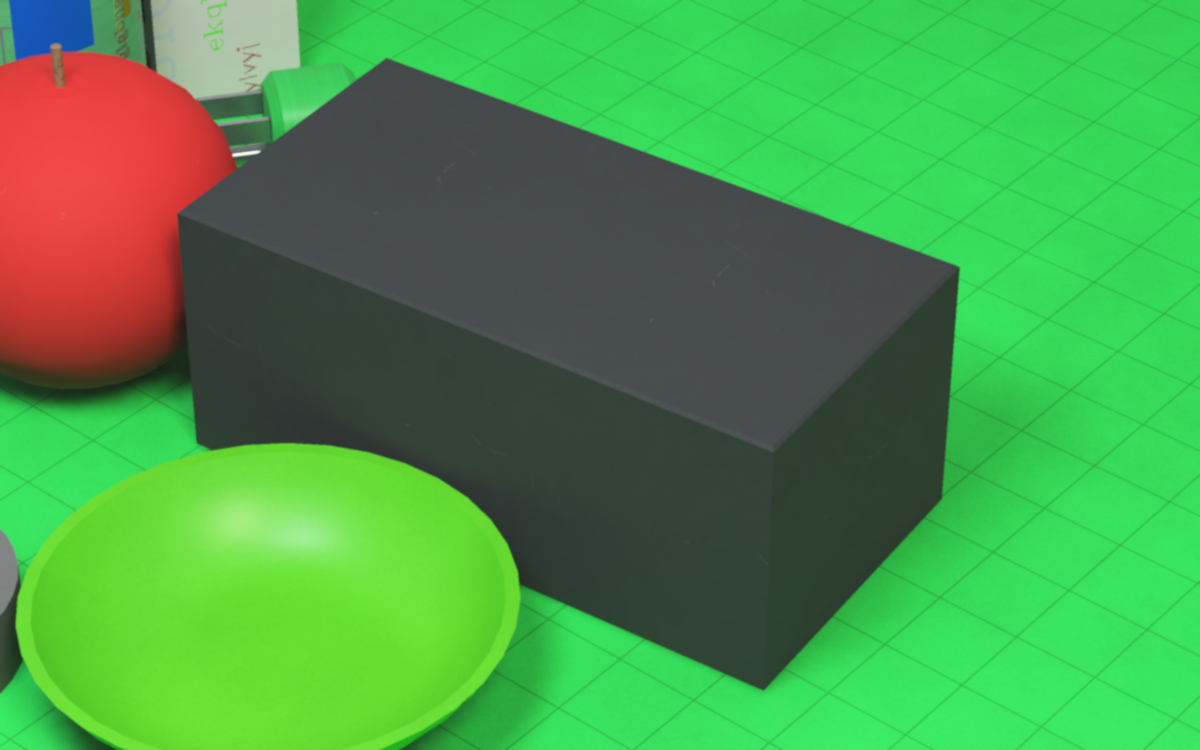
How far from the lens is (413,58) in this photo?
940 millimetres

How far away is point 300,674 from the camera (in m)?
0.737

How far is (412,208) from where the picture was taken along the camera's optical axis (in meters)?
0.767

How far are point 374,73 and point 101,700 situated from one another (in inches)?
6.70

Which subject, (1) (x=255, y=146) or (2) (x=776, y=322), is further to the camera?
(1) (x=255, y=146)

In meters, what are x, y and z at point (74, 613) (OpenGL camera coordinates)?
(-0.110, -0.050, -0.738)

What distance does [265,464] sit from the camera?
767mm

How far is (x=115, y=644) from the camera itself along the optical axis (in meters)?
0.741

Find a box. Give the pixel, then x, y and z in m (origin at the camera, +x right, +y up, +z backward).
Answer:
[581,356], at (-0.004, 0.004, -0.724)

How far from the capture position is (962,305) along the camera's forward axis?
851mm

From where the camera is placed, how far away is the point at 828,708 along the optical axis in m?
0.735

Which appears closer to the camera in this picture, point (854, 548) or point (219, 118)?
point (854, 548)

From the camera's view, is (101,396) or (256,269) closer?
(256,269)

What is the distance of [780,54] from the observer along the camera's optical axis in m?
0.942

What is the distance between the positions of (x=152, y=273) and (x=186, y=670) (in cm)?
9.7

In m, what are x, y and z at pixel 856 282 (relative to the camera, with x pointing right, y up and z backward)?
(0.054, 0.020, -0.745)

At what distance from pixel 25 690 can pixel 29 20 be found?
187 mm

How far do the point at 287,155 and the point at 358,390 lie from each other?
0.059 metres
